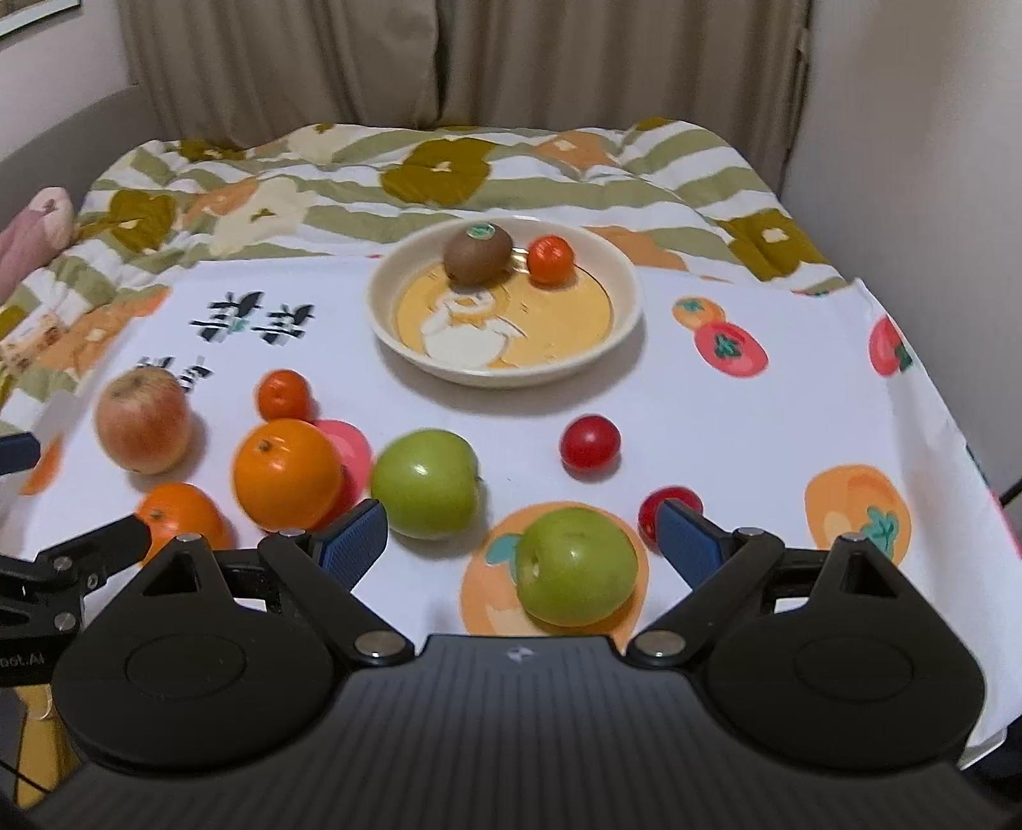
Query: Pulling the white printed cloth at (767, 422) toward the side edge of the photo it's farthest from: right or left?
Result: Left
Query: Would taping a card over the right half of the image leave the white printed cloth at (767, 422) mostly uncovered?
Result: No
